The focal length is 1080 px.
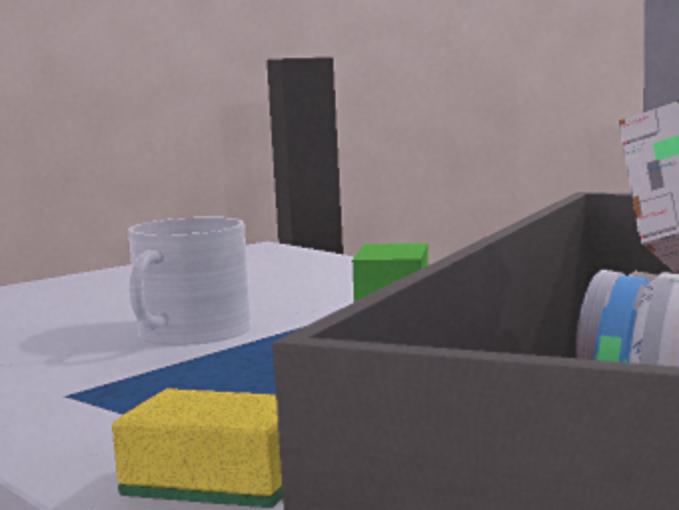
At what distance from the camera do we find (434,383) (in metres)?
0.35

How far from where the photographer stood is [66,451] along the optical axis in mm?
633

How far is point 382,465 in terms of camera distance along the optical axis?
0.36 m

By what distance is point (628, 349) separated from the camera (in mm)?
438

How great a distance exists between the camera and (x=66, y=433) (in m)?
0.66

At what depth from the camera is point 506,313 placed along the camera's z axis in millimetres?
571

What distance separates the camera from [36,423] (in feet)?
2.25

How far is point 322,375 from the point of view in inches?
14.48

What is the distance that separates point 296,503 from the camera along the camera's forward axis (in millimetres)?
383
